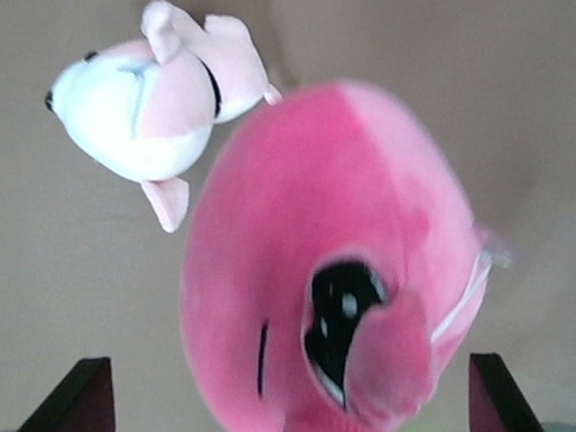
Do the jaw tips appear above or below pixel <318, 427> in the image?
Above
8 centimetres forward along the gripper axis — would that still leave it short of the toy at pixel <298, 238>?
No
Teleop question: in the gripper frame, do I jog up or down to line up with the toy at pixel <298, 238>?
Up
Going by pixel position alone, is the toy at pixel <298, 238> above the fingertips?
Yes
